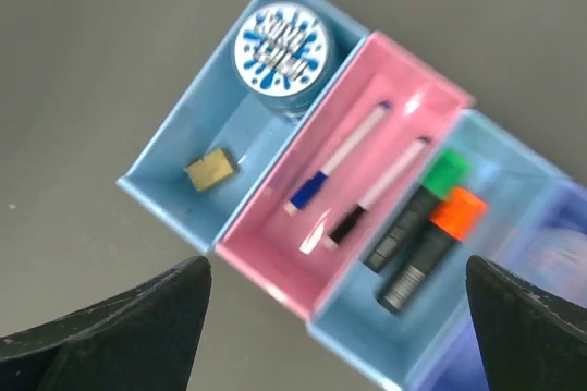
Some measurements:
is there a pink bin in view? Yes, there is.
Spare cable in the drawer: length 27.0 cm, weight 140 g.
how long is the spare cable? The spare cable is 27.0 cm long.
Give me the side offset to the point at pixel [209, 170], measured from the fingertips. Left by 10.2cm
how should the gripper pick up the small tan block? Close the fingers gently on two opposite sides and lift it straight up clear of the bin walls.
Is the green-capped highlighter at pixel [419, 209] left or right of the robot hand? Right
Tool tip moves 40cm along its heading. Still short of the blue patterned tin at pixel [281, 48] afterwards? Nope
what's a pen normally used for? A pen is normally used for writing or drawing.
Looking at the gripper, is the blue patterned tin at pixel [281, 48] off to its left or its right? Left
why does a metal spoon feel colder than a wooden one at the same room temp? Metal conducts heat away from your hand faster than wood does.
